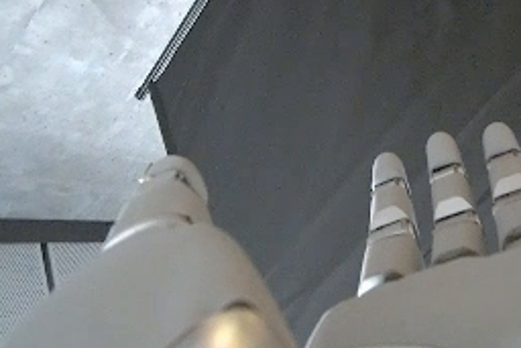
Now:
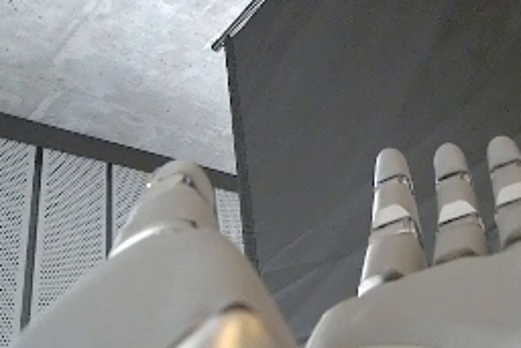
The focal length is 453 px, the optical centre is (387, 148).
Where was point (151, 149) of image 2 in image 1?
[89, 217]
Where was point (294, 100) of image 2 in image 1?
[234, 134]
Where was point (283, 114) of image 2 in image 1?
[226, 151]
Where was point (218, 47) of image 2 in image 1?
[143, 95]
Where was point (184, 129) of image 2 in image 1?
[121, 188]
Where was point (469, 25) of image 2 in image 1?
[399, 23]
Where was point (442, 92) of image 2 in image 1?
[386, 95]
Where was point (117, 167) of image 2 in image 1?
[52, 245]
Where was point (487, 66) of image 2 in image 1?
[425, 60]
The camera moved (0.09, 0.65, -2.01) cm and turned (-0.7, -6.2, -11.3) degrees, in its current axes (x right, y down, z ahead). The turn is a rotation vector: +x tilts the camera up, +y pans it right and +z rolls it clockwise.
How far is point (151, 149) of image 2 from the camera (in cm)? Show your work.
Match in image 1: (89, 217)
Lens distortion: small, but non-square pixels can throw off triangulation
Estimated depth ≈ 158.3 cm
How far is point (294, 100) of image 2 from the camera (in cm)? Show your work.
Match in image 1: (234, 134)
Lens distortion: small
Corrected for the turn = (234, 134) rotated by (0.7, 6.2, 11.3) degrees = (292, 105)
Parallax in y = 105 − 100 = 5 px, too small to triangulate
Estimated depth ≈ 91.4 cm
